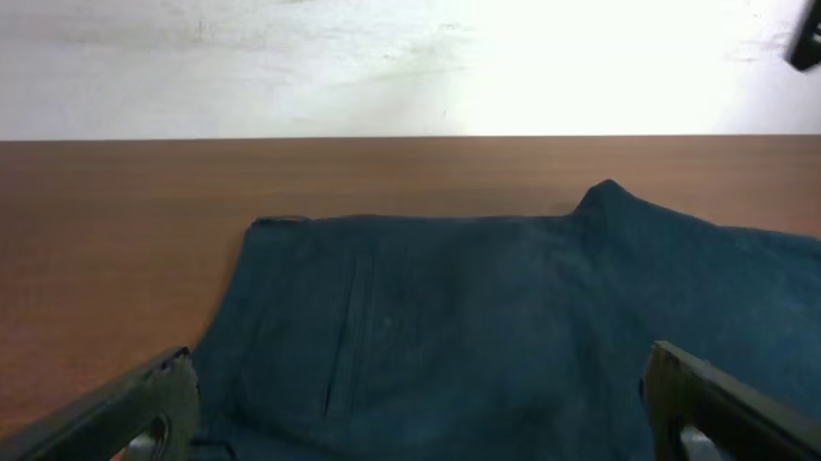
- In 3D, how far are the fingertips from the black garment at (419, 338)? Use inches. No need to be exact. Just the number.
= 10
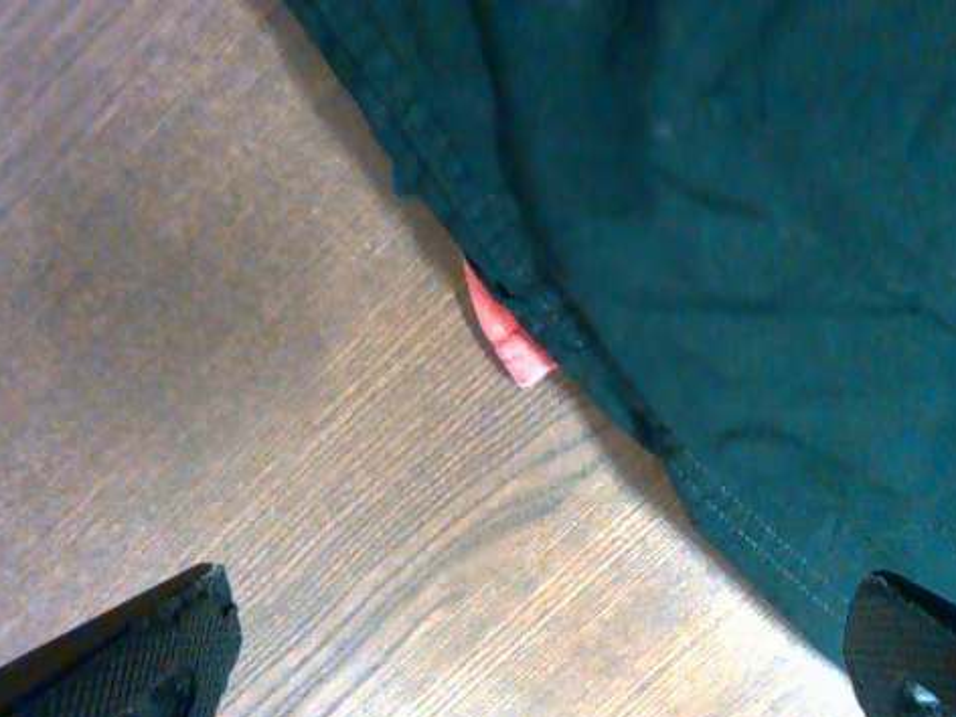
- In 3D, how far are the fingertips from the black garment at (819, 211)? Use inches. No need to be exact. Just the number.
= 6
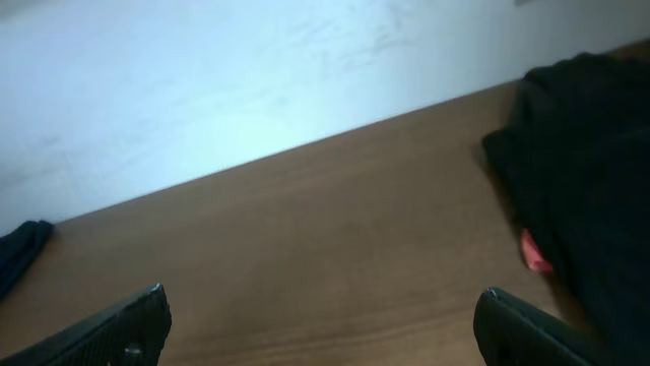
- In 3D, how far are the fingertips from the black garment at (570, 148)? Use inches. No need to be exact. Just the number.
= 16
